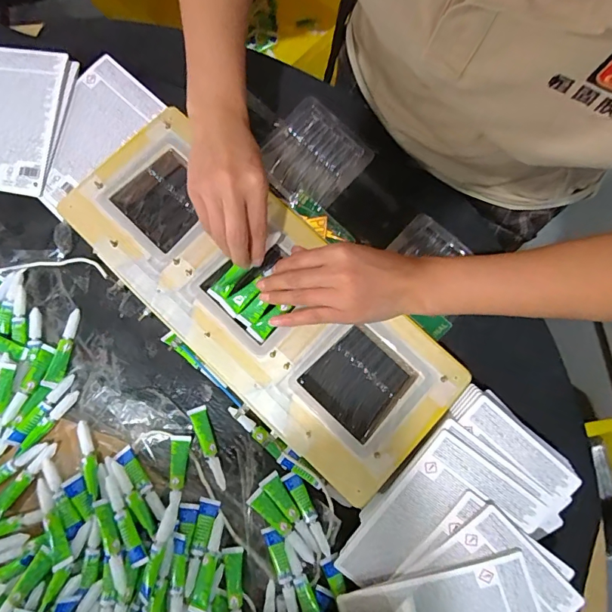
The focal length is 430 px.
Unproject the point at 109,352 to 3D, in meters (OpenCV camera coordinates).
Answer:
(-0.208, 0.049, 0.456)

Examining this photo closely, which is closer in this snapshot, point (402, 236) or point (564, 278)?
point (564, 278)

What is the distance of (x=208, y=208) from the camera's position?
370mm

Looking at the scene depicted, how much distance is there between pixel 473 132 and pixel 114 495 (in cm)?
47.6

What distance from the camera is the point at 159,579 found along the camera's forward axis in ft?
1.281

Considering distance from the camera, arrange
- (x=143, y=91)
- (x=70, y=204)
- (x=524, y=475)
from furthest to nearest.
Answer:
(x=143, y=91), (x=70, y=204), (x=524, y=475)

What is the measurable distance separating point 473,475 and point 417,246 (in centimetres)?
23.5

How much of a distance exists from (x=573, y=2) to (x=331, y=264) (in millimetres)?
226

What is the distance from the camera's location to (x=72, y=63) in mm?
498

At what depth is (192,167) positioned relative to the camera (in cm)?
38.2

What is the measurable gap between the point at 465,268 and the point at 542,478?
204 mm

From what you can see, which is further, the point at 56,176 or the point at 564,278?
the point at 56,176

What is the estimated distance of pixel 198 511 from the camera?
0.419m

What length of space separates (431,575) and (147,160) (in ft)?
1.604

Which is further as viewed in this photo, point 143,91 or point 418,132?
point 143,91

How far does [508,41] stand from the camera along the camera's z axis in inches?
9.85

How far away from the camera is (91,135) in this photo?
19.45 inches

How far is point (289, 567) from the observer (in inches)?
15.93

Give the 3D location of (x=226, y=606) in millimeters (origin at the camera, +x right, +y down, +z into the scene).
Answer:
(-74, 279, 401)

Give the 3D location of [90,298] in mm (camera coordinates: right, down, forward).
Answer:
(-234, -9, 468)

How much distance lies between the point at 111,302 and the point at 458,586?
0.434 m

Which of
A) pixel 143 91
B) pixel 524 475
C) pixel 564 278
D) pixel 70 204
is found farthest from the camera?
pixel 143 91

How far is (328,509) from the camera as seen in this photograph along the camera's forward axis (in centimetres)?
41.6
